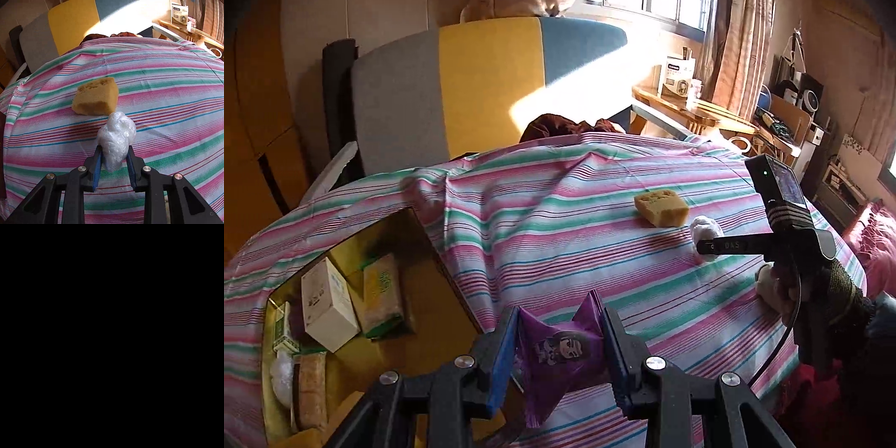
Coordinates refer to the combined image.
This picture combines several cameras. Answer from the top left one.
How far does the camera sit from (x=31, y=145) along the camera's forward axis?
0.511 ft

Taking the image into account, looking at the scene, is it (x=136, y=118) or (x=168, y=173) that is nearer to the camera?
(x=168, y=173)

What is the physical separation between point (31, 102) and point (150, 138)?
27.4 centimetres

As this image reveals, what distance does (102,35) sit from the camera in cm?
44.1

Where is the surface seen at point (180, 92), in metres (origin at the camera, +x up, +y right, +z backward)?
(0.041, 0.131, -0.171)

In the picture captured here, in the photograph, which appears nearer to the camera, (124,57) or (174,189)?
(174,189)

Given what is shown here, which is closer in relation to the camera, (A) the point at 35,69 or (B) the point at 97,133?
(B) the point at 97,133

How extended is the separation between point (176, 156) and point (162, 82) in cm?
14.1

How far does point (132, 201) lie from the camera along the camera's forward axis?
92 mm

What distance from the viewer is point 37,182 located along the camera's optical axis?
114 mm

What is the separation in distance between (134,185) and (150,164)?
6.6cm

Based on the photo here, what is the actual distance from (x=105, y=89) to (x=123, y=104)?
0.042m

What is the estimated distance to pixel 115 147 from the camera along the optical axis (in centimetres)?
9.5

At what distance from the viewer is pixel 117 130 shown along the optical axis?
0.105 m

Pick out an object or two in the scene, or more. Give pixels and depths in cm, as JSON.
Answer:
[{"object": "yellow sponge", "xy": [96, 98], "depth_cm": 14.2}]

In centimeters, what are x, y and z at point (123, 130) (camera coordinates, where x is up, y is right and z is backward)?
(-1.9, 1.2, -10.5)

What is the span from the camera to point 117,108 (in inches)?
6.78

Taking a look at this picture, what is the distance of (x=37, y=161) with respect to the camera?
0.137 m
